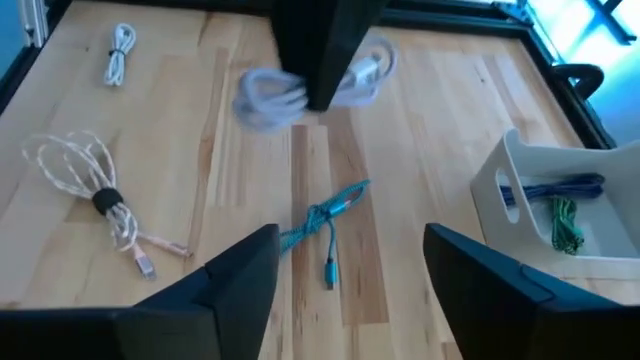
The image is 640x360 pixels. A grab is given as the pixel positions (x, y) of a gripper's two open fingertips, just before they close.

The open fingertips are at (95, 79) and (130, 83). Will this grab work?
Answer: No

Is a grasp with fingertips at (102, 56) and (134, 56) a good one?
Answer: Yes

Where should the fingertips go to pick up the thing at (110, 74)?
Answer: [[100, 56], [135, 57]]

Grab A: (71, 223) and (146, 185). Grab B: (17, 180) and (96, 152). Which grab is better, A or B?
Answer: A

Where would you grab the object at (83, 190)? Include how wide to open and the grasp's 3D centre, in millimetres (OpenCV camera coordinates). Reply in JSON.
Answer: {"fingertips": [[86, 220], [139, 198]], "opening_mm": 47, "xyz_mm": [-205, 28, 308]}

